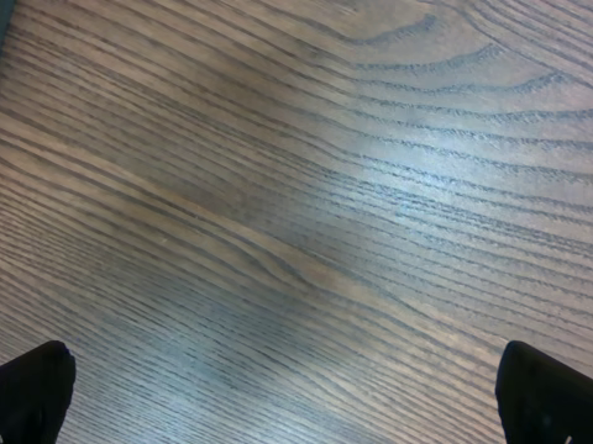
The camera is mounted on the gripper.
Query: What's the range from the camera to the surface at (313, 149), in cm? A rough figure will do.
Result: 19 cm or so.
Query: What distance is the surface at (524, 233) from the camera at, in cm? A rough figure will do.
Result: Approximately 19 cm.
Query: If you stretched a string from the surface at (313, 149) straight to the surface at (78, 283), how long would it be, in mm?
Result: Somewhere around 135 mm.
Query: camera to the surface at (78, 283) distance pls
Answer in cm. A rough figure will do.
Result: I'd say 20 cm.
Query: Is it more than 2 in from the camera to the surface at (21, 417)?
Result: yep
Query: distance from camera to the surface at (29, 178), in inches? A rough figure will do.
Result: It's 8 in away.
